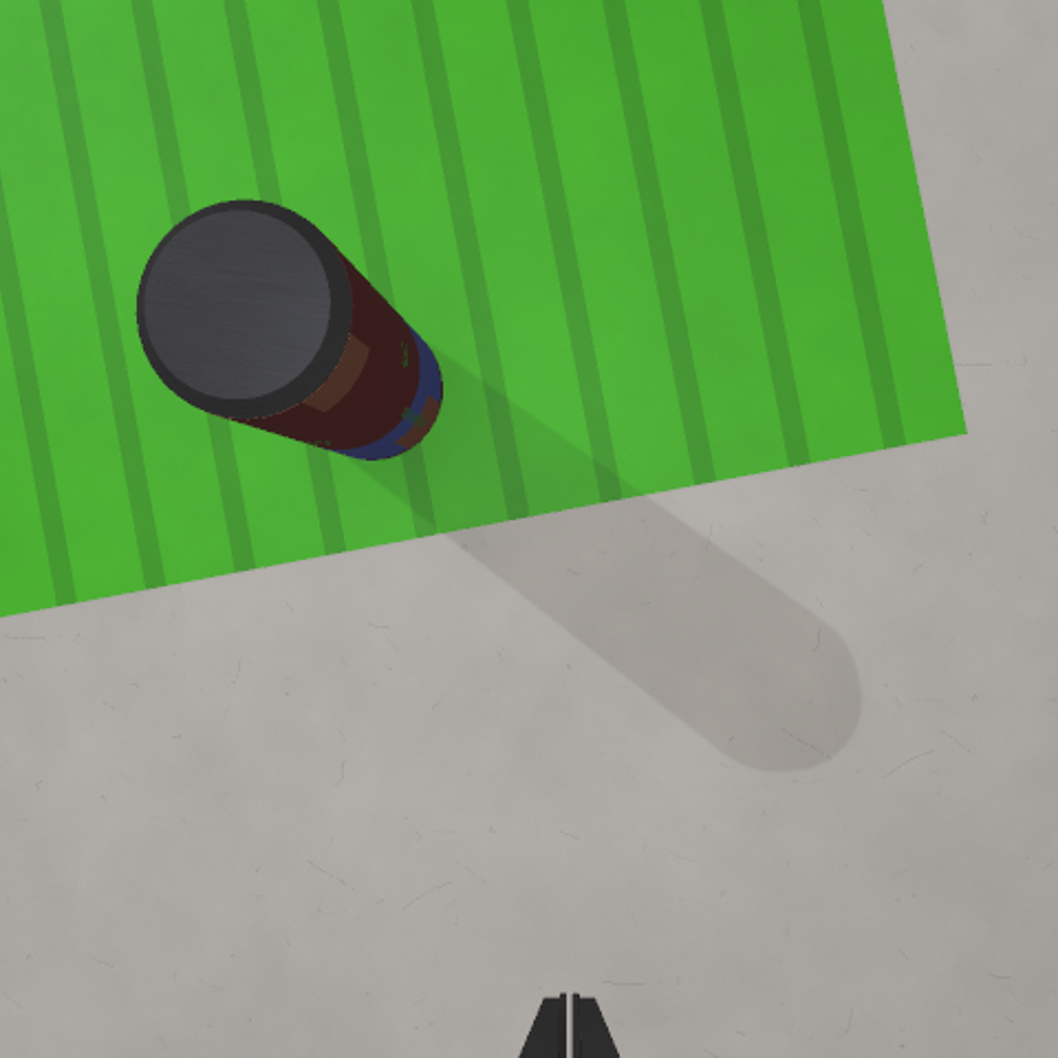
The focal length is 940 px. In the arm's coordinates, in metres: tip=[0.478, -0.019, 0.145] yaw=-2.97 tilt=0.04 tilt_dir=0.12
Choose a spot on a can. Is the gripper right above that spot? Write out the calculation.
Can: pixel (283, 333)
Spot straight below the gripper: (593, 725)
Offset right in the picture ≈ -0.072 m
Offset up in the picture ≈ 0.118 m
Picture right, in the arm's axes = (cos(yaw), sin(yaw)) = (cos(-2.97), sin(-2.97)) = (-0.985, -0.171)
Picture up, in the arm's axes = (-sin(yaw), cos(yaw)) = (0.171, -0.985)
Move = offset right * picture right + offset up * picture up = -0.072 * (-0.985, -0.171) + 0.118 * (0.171, -0.985) = (0.091, -0.104) m
Goal = tip + move = (0.478, -0.019) + (0.091, -0.104) = (0.569, -0.123) m
Distance to move = sqrt(0.091^2 + (-0.104)^2) = 0.138 m
Lined up (within 0.02 m)? 0.138 >= 0.02, so no
